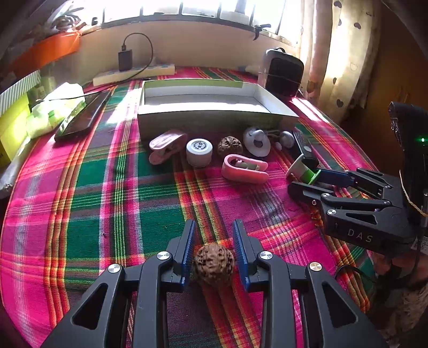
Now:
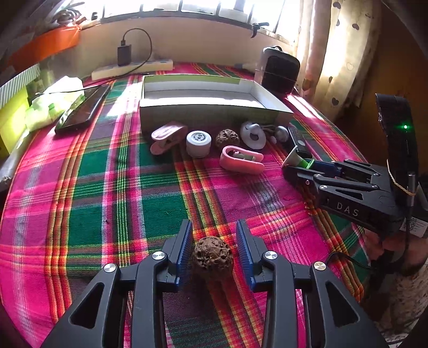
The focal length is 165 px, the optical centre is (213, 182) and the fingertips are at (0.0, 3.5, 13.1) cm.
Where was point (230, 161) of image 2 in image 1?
[232, 171]
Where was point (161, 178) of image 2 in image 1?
[160, 190]
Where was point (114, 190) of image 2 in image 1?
[112, 202]
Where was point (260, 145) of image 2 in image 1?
[264, 152]
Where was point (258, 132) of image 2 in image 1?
[262, 138]
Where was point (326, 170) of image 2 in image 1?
[334, 180]
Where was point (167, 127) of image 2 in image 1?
[166, 135]
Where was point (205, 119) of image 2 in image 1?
[207, 126]
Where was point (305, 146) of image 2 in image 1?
[311, 152]
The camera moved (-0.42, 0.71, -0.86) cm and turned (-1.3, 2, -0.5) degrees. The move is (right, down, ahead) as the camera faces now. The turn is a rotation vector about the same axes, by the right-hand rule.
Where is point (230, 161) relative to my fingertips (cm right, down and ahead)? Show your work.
Same point in image 1: (232, 171)
Lens distortion: small
Corrected for the turn = (232, 171) rotated by (1.3, -2, 0.5) degrees = (226, 167)
Parallax in y = 167 - 161 = 6 px, too small to triangulate
Estimated depth: about 16.4 cm
Right of the camera = (x - centre x) * depth / focal length = (230 - 213) * 16.4 / 165 = 1.7 cm
Down from the camera = (y - centre y) * depth / focal length = (161 - 182) * 16.4 / 165 = -2.1 cm
From the fingertips = (right, down, depth) - fingertips = (1.7, -2.1, 16.4) - (0.0, 3.5, 13.1) = (1.7, -5.6, 3.3) cm
If I closed now, would that point be between the fingertips? no
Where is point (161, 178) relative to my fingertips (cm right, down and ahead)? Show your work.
Same point in image 1: (160, 190)
Lens distortion: small
Corrected for the turn = (160, 190) rotated by (1.3, -2, 0.5) degrees = (154, 186)
Parallax in y = 186 - 178 = 8 px, too small to triangulate
Estimated depth: about 15.4 cm
Right of the camera: about -5.1 cm
Down from the camera: about -0.3 cm
From the fingertips = (right, down, depth) - fingertips = (-5.1, -0.3, 15.4) - (0.0, 3.5, 13.1) = (-5.1, -3.8, 2.3) cm
If I closed now, would that point be between the fingertips? no
